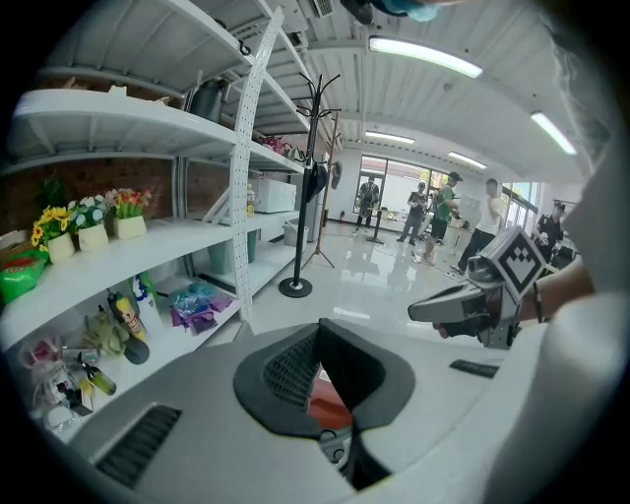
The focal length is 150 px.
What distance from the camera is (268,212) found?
104.9 cm

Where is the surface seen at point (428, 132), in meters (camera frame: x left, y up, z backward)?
(-2.496, 2.697, -2.328)

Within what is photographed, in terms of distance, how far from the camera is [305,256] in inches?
78.66

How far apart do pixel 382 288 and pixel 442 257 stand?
107.85 inches

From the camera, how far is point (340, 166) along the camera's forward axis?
140.0cm

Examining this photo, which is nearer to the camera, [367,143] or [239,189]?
[239,189]

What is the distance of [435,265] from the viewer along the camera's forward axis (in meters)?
2.362

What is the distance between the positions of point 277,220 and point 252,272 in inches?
17.23

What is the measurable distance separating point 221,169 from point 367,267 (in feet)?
6.507

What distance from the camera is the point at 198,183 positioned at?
0.920m

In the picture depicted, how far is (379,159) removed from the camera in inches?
171.02

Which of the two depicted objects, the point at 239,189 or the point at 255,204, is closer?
the point at 239,189

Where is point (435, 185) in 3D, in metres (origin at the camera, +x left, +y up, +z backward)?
(-4.163, 2.346, -4.186)

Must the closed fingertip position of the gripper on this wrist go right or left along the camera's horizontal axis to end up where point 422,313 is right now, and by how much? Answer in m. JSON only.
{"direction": "right", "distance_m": 0.140}

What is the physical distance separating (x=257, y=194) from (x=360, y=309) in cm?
120.4

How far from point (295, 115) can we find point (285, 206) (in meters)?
0.752

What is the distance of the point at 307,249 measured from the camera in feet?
7.418

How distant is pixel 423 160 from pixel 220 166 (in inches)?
228.51

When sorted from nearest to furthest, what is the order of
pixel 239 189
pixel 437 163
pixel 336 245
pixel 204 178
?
pixel 239 189
pixel 204 178
pixel 336 245
pixel 437 163

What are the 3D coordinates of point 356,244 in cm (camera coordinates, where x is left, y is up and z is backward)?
(-77.3, 13.9, -288.8)

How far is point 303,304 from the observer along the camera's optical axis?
110.7 centimetres

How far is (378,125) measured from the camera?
2908 millimetres

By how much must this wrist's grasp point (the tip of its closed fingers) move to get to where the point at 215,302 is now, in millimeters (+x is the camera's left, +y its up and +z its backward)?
(560, -222, -571)

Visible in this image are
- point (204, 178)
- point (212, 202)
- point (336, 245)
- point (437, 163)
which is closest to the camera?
point (204, 178)

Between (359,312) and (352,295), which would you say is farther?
(352,295)

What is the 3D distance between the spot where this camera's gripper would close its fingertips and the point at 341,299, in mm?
1186

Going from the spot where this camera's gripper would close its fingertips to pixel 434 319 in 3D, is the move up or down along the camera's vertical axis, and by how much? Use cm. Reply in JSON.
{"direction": "down", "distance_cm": 3.9}
